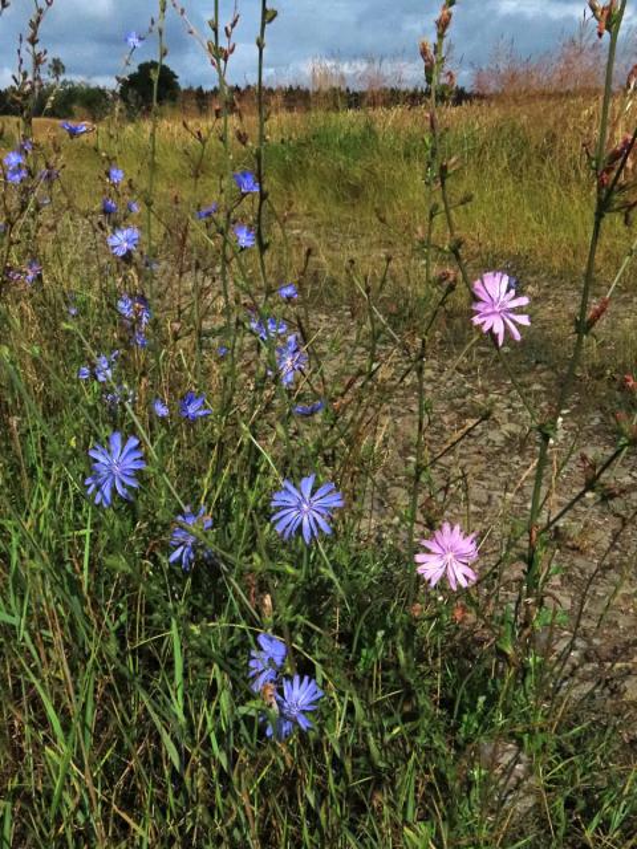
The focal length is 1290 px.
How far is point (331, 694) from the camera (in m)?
0.697
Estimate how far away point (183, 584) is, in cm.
76.0
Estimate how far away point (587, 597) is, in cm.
89.8
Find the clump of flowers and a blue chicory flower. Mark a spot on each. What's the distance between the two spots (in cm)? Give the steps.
Clump of flowers: at (282, 690), depth ≈ 65.1 cm
Blue chicory flower: at (304, 508), depth ≈ 66.2 cm
Difference across the image ≈ 9.2 cm
Depth difference = 66.2 − 65.1 = 1.1 cm
Straight-line distance = √(difference across the image² + depth difference²) = √(9.2² + 1.1²) = 9.3 cm
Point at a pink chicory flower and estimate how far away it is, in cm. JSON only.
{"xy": [498, 305], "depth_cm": 63.1}
